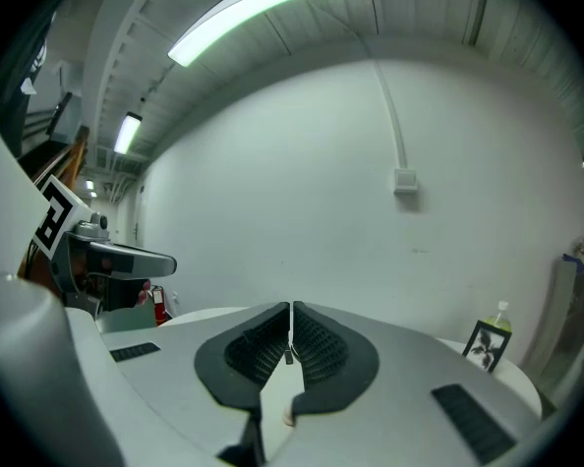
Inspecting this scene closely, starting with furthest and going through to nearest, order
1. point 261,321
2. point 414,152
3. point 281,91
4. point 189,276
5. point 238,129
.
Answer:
point 189,276 → point 238,129 → point 281,91 → point 414,152 → point 261,321

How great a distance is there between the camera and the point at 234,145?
937 mm

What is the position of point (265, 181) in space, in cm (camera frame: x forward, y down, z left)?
(79.8, -29.1, 14.6)

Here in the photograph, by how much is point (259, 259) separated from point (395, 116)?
1.008 m

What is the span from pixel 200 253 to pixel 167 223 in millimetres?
777

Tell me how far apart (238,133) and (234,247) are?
819mm

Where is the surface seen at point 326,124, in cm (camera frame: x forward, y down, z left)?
(65.4, -56.3, -17.9)

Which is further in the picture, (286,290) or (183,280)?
(183,280)

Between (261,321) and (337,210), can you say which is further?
(337,210)

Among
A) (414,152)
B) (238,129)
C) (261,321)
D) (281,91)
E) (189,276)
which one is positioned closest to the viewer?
(261,321)

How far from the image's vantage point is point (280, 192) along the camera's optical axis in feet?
2.472

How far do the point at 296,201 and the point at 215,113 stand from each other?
4.301ft

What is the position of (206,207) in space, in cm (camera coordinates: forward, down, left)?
(102.6, -19.0, 64.0)

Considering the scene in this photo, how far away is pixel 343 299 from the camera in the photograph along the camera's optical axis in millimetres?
601

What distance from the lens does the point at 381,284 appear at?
1.765 feet

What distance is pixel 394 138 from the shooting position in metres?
0.518

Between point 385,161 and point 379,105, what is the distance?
329 millimetres

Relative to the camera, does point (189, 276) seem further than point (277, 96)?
Yes

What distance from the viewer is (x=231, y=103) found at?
1016mm

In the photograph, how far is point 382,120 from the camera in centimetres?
53.5

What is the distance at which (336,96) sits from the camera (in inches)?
24.77

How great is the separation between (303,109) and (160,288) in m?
2.182

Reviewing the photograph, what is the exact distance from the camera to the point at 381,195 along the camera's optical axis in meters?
0.549
